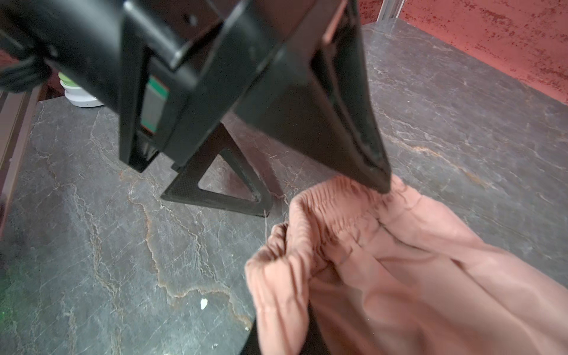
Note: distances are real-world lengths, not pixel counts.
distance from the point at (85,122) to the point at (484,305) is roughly 438 millimeters
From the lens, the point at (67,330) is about 147 millimeters away.
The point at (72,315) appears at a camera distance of 152 millimeters.
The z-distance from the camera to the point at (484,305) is 130 millimeters.
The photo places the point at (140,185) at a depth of 214 millimeters.
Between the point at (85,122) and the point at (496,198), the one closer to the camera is the point at (496,198).
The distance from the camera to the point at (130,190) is 211 millimeters.
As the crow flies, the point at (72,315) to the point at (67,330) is 9 millimeters.
